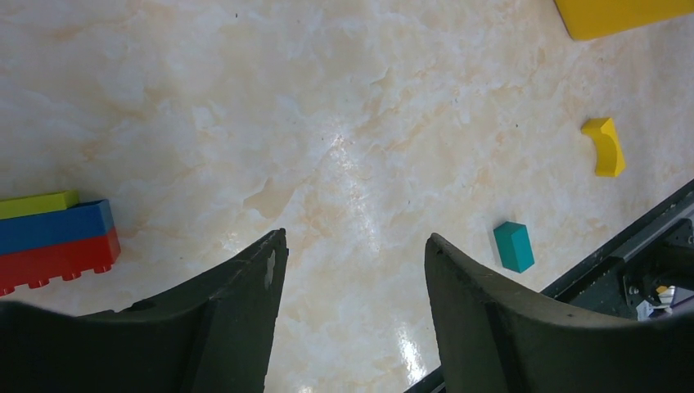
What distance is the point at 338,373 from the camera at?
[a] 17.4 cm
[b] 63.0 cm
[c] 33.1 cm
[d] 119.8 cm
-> [c] 33.1 cm
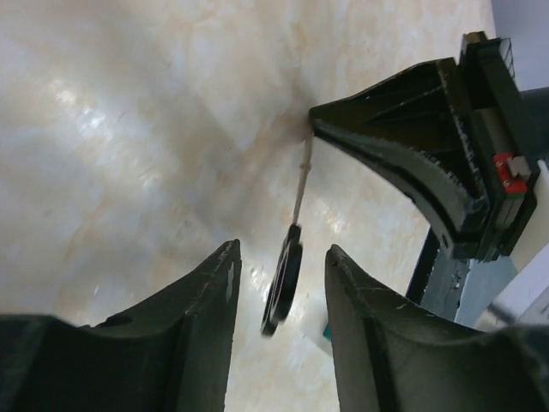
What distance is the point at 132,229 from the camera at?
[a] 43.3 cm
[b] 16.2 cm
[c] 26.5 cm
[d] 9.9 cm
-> [b] 16.2 cm
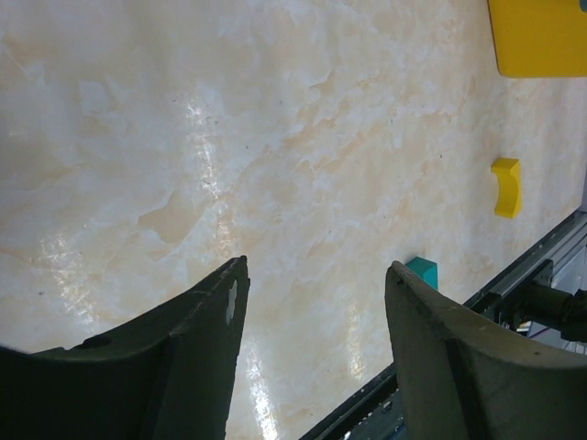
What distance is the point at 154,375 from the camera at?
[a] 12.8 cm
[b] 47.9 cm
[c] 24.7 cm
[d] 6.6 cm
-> [d] 6.6 cm
